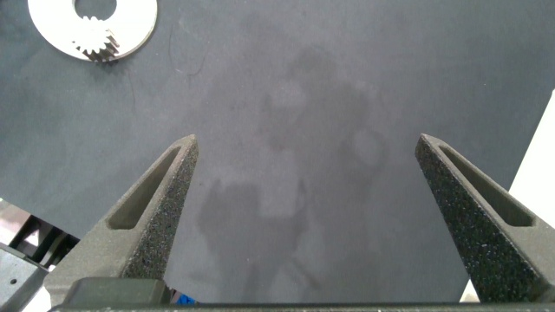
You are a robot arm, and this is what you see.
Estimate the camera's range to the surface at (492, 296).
79 millimetres
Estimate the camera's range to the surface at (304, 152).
361 millimetres
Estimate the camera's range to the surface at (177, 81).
347 millimetres
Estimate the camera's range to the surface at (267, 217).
349 millimetres
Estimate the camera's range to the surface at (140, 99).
340 millimetres
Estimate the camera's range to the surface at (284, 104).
363 millimetres
